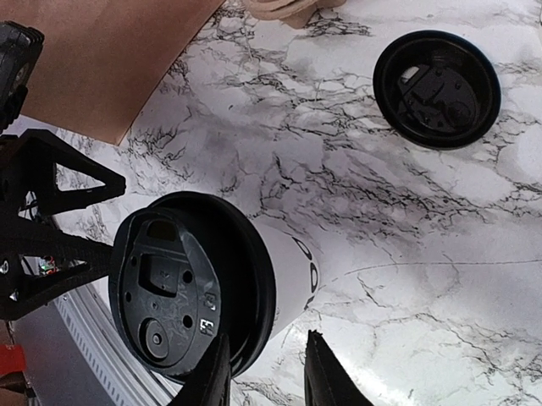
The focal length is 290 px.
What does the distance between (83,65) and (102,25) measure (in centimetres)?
4.8

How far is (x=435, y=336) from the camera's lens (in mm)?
154

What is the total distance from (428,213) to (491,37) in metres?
0.156

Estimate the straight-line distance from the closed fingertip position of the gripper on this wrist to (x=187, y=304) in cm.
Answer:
3.3

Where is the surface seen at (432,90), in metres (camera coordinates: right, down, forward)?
(0.119, -0.078, 0.172)

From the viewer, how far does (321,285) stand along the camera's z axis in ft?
0.651

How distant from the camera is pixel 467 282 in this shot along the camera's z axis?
5.94 inches

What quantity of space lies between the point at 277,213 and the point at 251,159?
53 millimetres

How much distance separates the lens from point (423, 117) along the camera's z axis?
0.581 ft

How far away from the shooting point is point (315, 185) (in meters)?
0.214

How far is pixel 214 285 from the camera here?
9.5 cm

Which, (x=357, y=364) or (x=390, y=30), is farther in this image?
(x=390, y=30)

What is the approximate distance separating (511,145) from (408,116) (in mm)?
78

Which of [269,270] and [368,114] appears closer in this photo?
[269,270]

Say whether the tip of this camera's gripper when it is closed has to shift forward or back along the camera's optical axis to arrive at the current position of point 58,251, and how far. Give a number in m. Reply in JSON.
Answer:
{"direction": "forward", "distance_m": 0.022}

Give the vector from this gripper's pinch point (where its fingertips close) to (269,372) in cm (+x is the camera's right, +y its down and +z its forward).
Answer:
(0.3, 8.5, 11.1)

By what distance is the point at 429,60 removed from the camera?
17.4 centimetres

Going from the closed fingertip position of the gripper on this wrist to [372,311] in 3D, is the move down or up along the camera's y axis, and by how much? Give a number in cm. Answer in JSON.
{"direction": "down", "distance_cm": 2.3}

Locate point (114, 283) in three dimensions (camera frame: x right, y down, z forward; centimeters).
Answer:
(-7.1, 3.9, 12.2)

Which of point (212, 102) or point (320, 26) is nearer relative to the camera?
point (320, 26)

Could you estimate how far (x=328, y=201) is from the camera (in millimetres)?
207

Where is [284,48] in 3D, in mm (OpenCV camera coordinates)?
(20, -142, 247)

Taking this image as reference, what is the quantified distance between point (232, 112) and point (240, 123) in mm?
16

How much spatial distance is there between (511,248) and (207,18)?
15.03 inches

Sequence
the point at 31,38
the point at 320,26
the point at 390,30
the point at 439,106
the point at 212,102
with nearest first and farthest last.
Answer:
the point at 31,38, the point at 439,106, the point at 390,30, the point at 320,26, the point at 212,102

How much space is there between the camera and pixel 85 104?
28.2 centimetres

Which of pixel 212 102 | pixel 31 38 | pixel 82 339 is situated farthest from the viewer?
pixel 82 339
